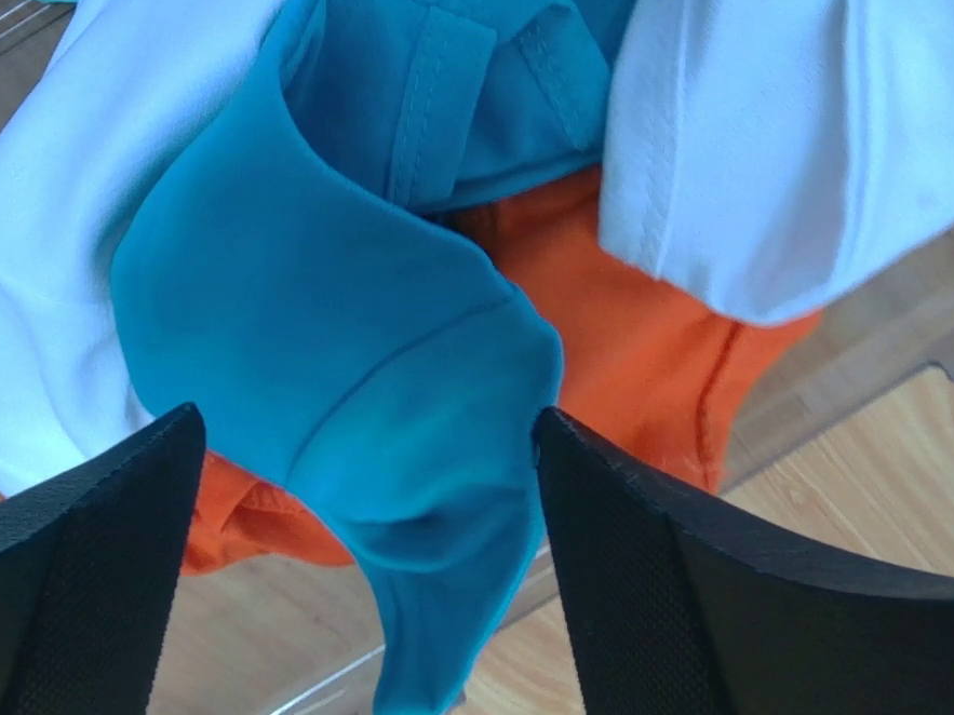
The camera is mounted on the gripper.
To place the orange t-shirt at x=646, y=342 at the white t-shirt at x=808, y=116, the robot would have to move it horizontally to the right in the image.
To place the teal t-shirt at x=353, y=310 at the white t-shirt at x=808, y=116, the robot would have to move it horizontally to the right in the image.
Vertical direction in the photo, the white t-shirt at x=808, y=116 to the teal t-shirt at x=353, y=310: down.
Toward the white t-shirt at x=808, y=116, the orange t-shirt at x=646, y=342 must move in the image in this vertical direction: up.
